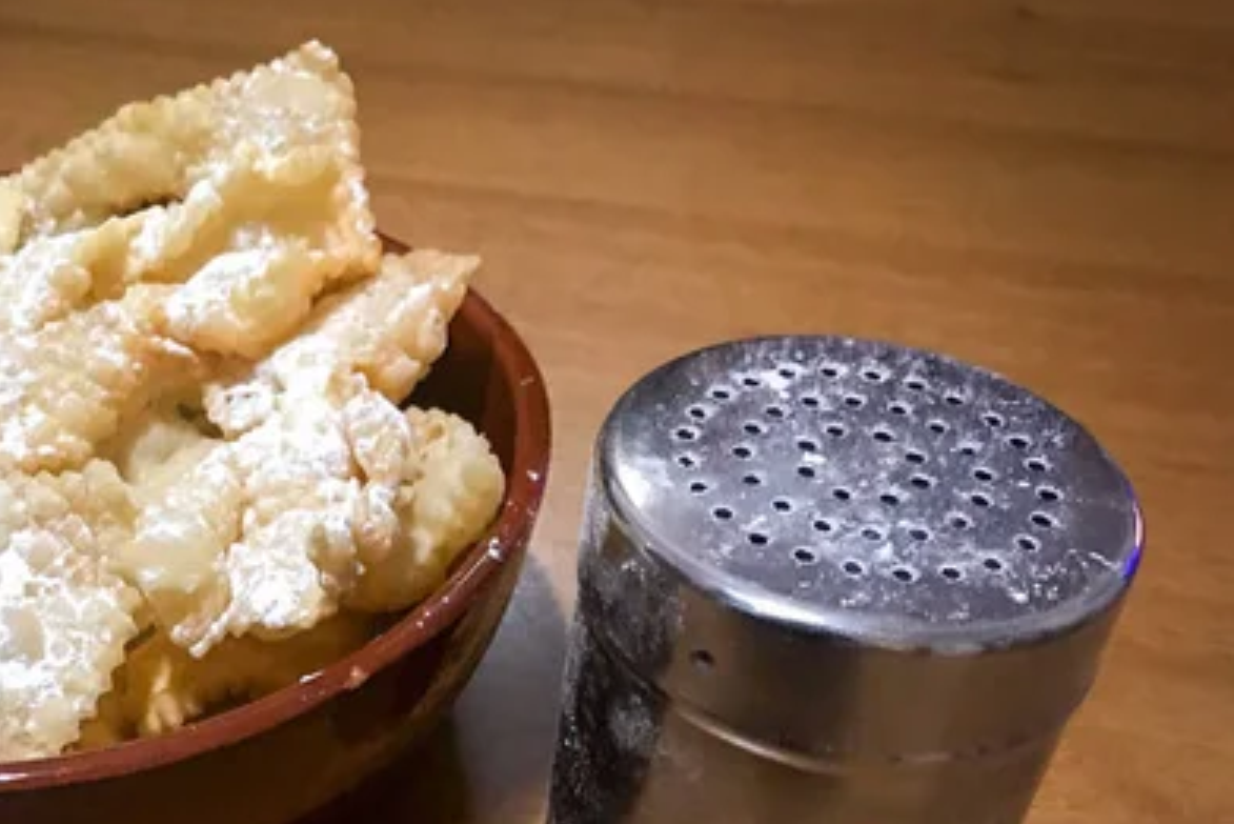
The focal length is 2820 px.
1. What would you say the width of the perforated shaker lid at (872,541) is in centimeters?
6.6 centimetres.
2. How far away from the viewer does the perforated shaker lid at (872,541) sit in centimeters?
34.8 centimetres.
